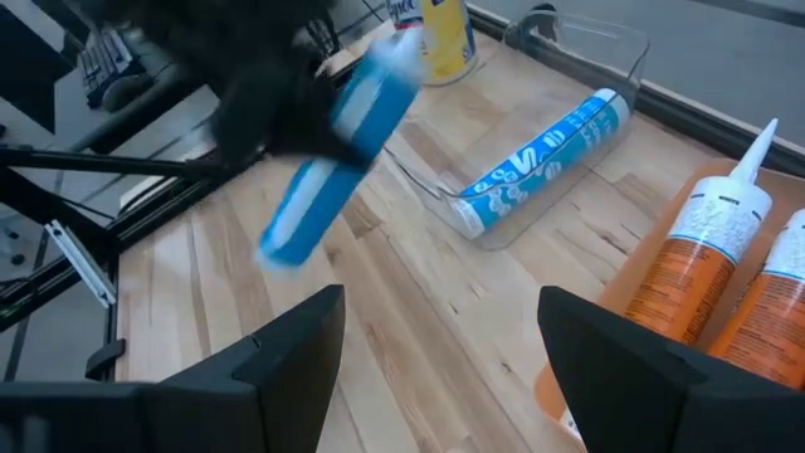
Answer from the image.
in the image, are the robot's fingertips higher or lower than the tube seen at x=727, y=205 lower
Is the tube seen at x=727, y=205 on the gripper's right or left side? right
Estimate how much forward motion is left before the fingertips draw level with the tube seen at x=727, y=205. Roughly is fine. about 7 in
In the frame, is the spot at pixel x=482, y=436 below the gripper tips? yes
